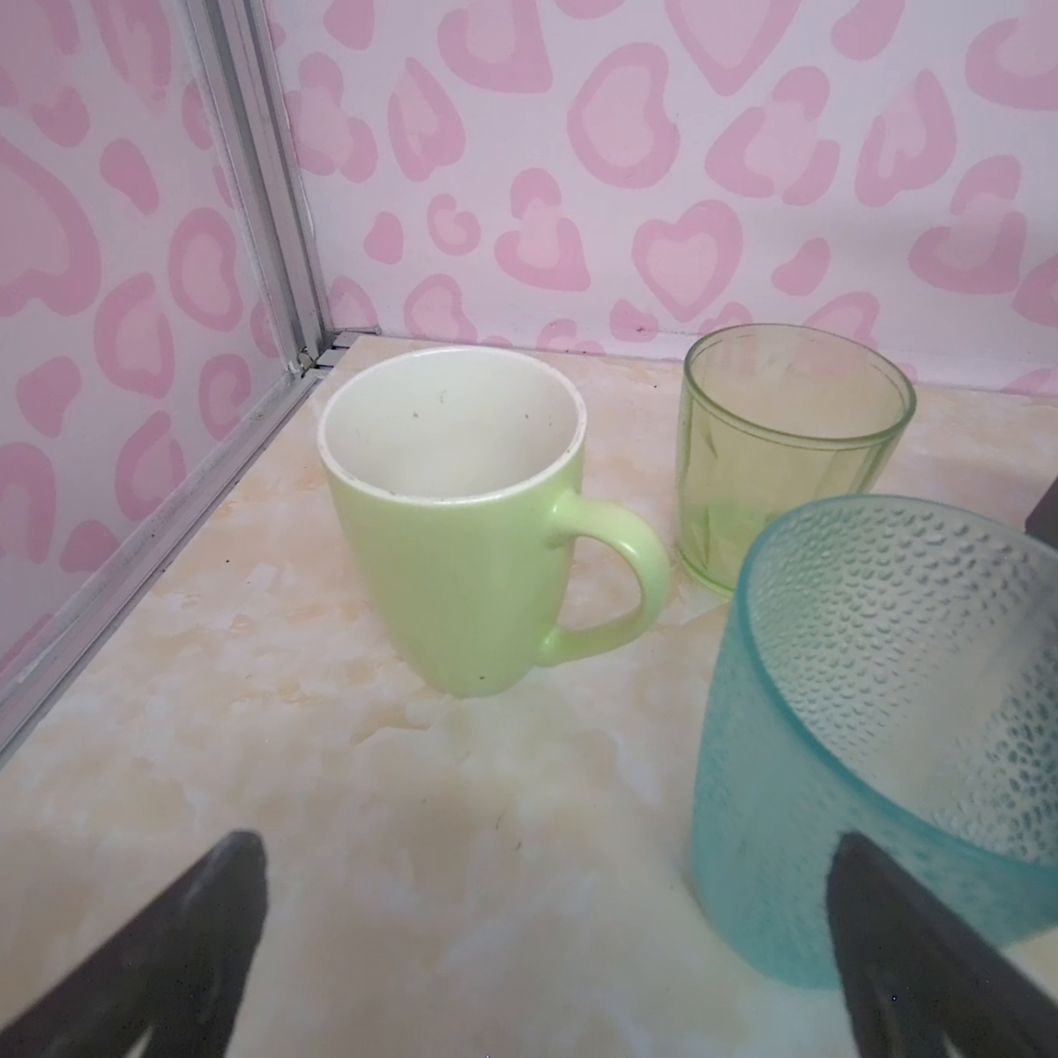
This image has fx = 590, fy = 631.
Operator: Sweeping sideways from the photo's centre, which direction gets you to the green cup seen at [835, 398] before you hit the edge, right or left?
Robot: right
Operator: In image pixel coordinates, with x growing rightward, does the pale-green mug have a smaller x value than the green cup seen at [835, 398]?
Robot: yes
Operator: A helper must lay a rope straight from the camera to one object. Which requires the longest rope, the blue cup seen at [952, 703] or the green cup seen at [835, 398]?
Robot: the green cup
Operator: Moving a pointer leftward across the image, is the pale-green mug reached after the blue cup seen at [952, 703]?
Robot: yes
